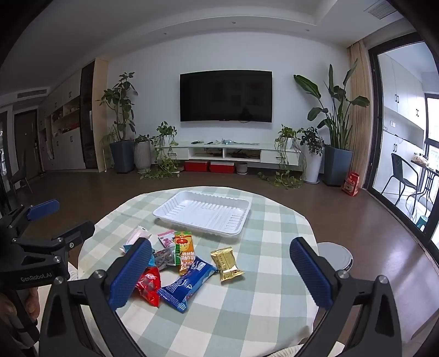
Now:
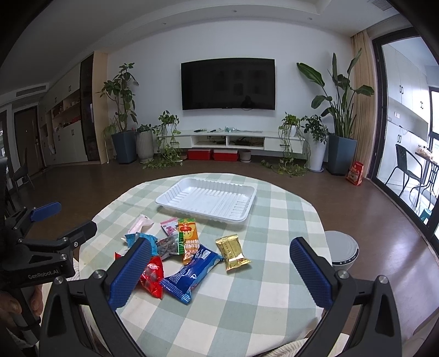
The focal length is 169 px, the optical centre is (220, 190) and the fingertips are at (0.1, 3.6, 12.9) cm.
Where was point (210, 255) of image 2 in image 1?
[205, 267]
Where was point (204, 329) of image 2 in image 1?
[199, 336]
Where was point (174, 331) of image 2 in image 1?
[171, 337]
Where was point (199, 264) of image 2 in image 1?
[195, 275]
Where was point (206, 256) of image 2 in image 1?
[201, 267]
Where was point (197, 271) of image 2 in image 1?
[193, 281]
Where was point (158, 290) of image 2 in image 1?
[155, 299]
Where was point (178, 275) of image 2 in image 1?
[174, 285]
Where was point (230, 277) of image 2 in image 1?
[225, 288]
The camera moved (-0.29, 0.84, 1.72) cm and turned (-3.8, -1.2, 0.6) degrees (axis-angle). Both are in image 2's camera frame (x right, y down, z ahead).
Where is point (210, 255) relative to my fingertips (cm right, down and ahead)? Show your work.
In image 1: (205, 267)
Lens distortion: small
Without the rotation = (205, 267) rotated by (3.8, 1.2, -0.6) degrees = (210, 254)
Disparity in y = 254 - 255 = -1 px, too small to triangulate
Depth ≈ 30.4 cm
Right of the camera ≈ -2.0 cm
Down from the camera ≈ 12.3 cm
From the fingertips = (right, down, depth) - fingertips = (-2.0, 12.3, 30.4) - (0.1, 3.6, 12.9) = (-2.1, 8.7, 17.5) cm
Would closing now pinch that exact spot? no
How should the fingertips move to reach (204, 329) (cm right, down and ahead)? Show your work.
In image 1: (199, 336)
Lens distortion: too large to triangulate
Depth ≈ 19.2 cm
Right of the camera ≈ -2.4 cm
Down from the camera ≈ 21.2 cm
From the fingertips = (right, down, depth) - fingertips = (-2.4, 21.2, 19.2) - (0.1, 3.6, 12.9) = (-2.5, 17.6, 6.3) cm
Would closing now pinch that exact spot? no
